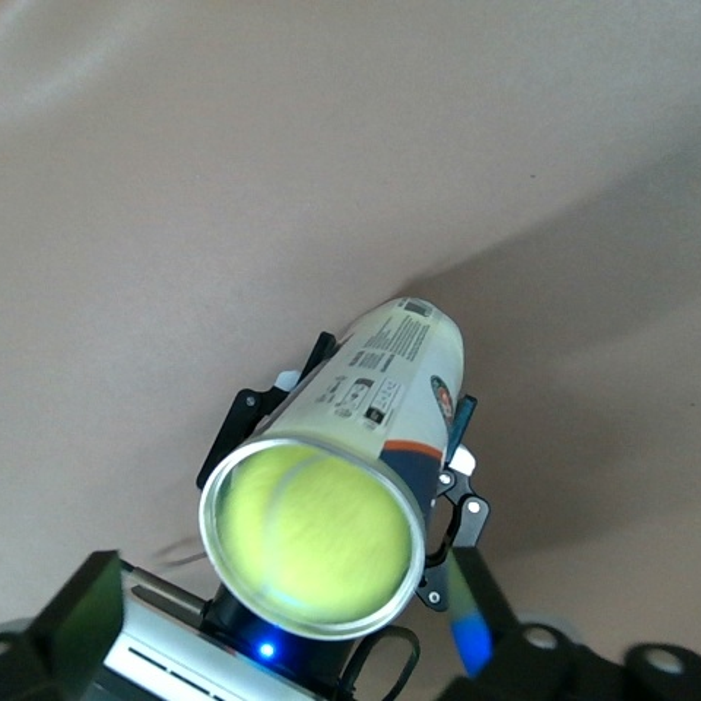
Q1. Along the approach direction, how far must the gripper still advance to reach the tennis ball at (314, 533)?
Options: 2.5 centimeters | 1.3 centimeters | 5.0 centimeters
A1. 1.3 centimeters

